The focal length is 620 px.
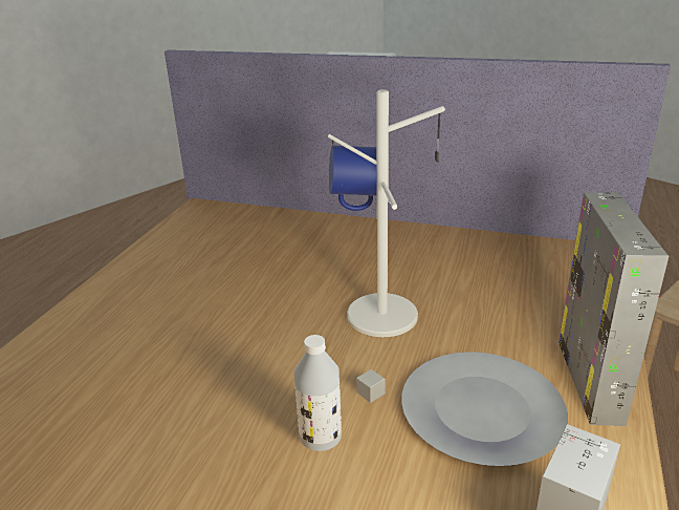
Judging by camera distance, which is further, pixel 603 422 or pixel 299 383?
pixel 603 422

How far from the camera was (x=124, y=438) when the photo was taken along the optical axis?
100.5 centimetres

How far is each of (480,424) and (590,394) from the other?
0.180 metres

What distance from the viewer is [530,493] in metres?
0.893

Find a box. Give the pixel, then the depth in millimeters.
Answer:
[610, 305], 913 millimeters

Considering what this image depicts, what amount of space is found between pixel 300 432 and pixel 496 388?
34.7 cm

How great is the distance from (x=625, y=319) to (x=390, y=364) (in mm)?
412

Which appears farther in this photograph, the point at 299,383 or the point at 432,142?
the point at 432,142

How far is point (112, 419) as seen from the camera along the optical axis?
104.3cm

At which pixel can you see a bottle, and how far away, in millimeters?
(318, 397), 918 millimeters

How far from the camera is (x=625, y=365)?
94.2cm

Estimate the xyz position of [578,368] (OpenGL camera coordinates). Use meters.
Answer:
(0.402, -0.191, -1.061)

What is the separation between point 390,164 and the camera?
159.0 centimetres

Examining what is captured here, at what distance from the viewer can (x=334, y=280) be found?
1.406 meters

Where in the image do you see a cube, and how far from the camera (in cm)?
[370,385], 104.7 cm

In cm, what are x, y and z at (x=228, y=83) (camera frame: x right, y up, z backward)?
(-29.0, 44.9, -162.0)

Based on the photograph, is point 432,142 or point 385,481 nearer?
point 385,481

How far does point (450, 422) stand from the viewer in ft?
3.319

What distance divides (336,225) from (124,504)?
924 mm

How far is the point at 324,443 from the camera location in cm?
96.4
